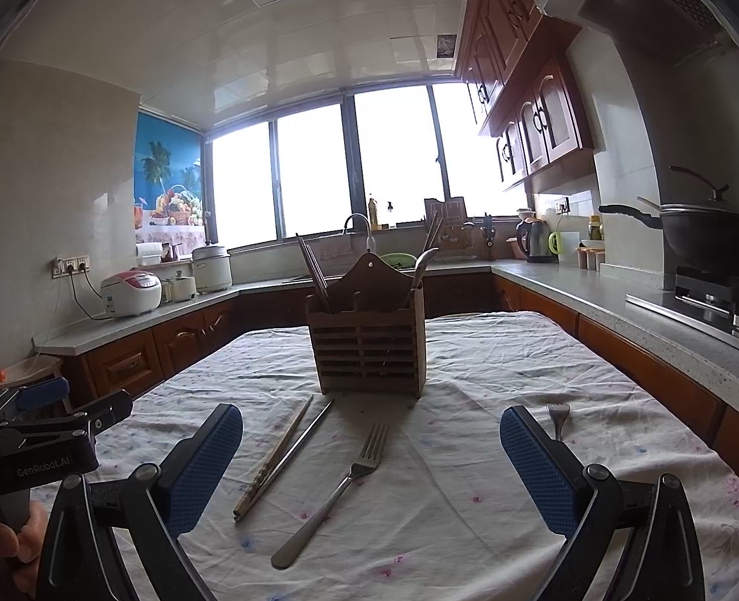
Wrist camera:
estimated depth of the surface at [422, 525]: 0.2 m
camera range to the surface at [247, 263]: 2.3 m
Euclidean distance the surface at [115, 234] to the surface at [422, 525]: 2.0 m
